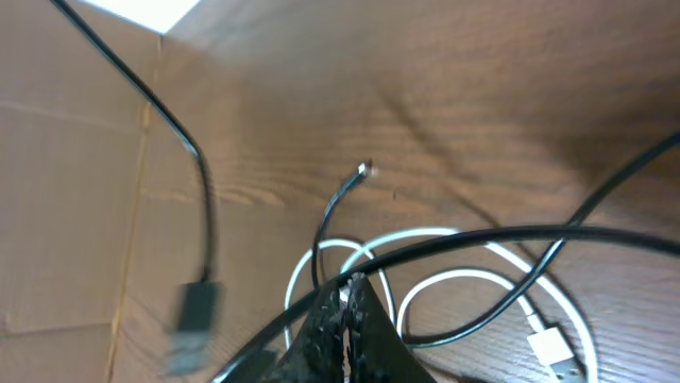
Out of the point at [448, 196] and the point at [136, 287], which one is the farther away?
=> point at [136, 287]
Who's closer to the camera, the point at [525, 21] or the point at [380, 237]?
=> point at [525, 21]
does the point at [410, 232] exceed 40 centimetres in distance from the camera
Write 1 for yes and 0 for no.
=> 0
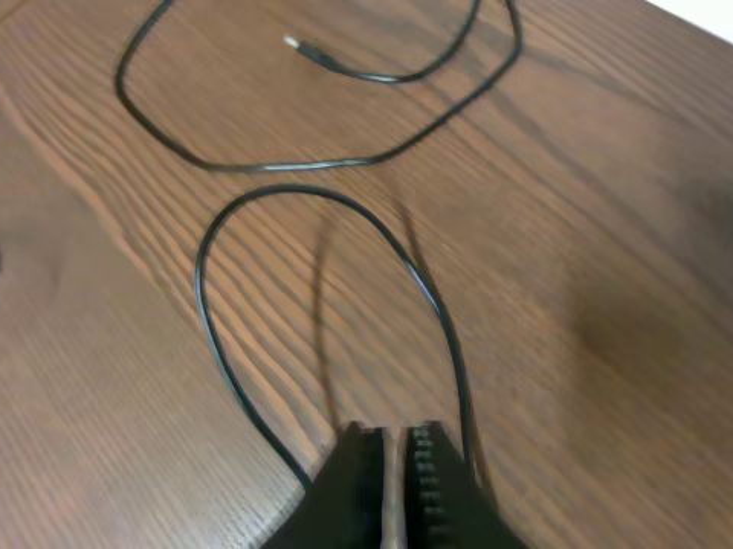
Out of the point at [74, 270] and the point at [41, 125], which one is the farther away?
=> point at [41, 125]
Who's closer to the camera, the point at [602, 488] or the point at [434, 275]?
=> point at [602, 488]
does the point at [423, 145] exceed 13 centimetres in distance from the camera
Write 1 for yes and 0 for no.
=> 1
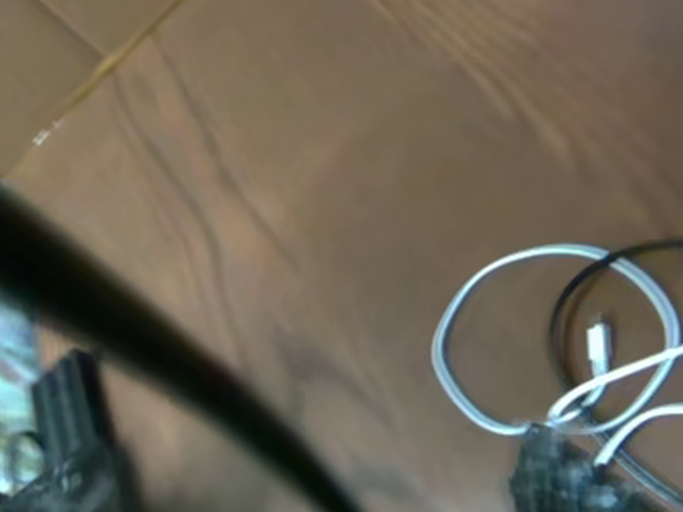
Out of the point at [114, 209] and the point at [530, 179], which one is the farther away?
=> point at [114, 209]
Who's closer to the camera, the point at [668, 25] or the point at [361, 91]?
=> point at [668, 25]
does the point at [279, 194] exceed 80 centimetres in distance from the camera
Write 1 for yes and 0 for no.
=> 0
